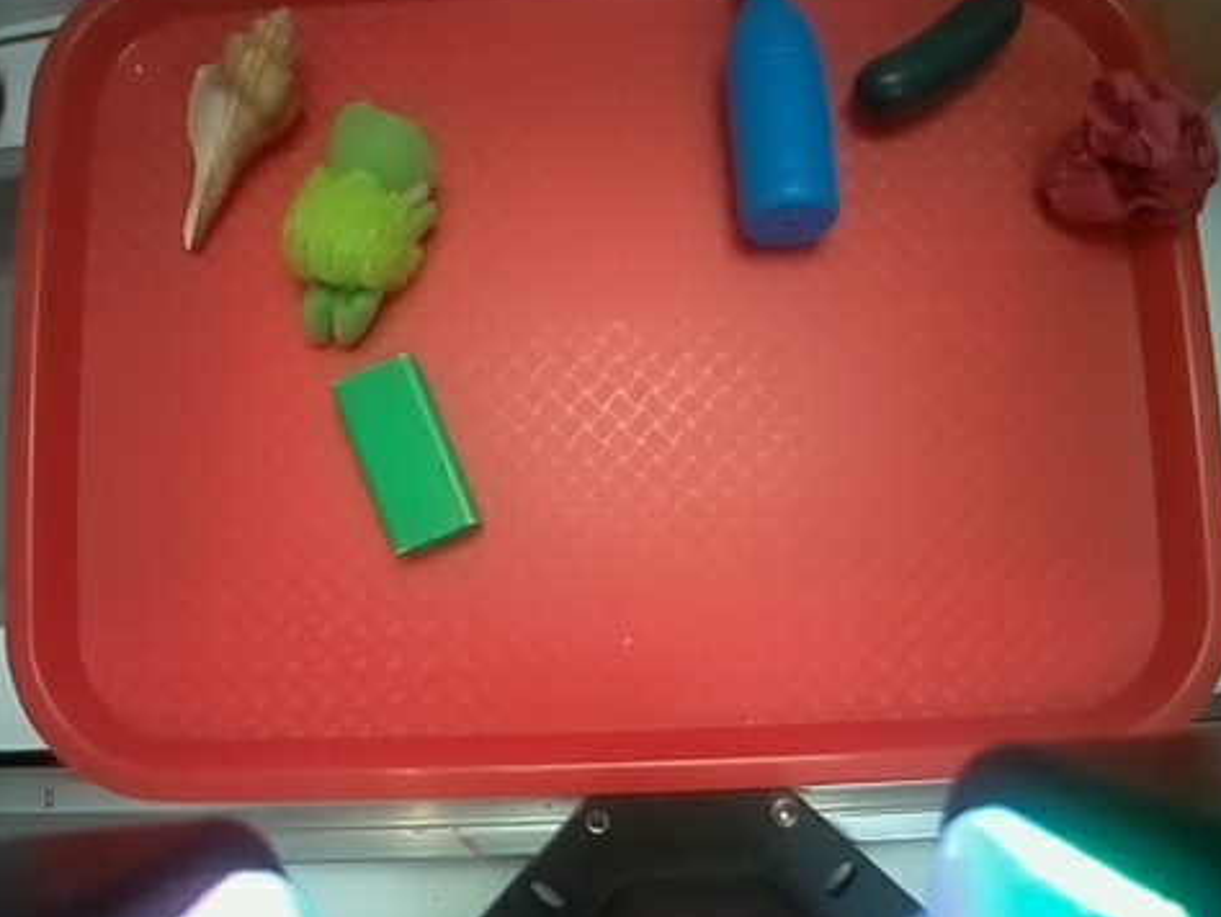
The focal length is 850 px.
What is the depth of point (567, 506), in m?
0.291
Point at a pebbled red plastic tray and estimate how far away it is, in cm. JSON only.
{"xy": [627, 689], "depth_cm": 28.7}
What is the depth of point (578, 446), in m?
0.292
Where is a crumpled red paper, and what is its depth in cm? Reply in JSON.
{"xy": [1126, 155], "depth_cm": 26.4}
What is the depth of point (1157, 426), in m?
0.294
